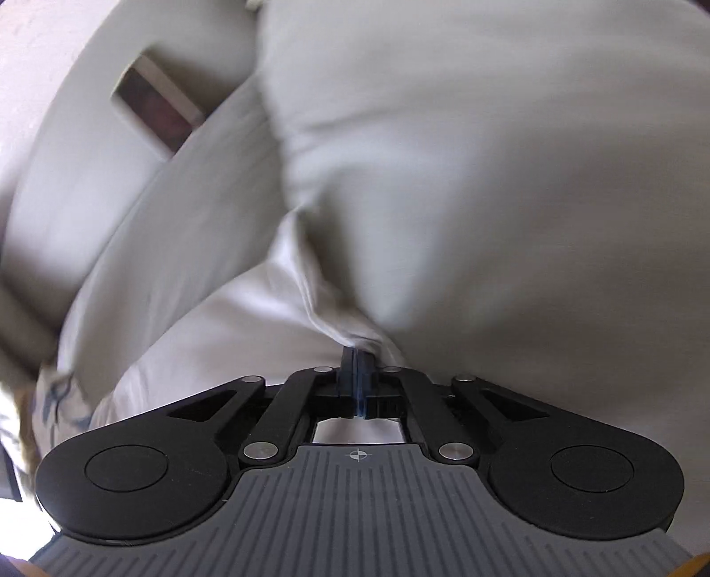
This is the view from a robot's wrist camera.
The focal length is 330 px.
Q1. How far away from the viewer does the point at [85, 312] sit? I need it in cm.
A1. 44.7

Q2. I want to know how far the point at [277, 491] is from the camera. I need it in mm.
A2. 48

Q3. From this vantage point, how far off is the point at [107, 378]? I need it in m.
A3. 0.322

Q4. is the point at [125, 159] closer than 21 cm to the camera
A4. No

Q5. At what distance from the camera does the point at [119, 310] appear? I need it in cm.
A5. 33.8

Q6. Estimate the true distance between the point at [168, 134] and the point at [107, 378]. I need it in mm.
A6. 319

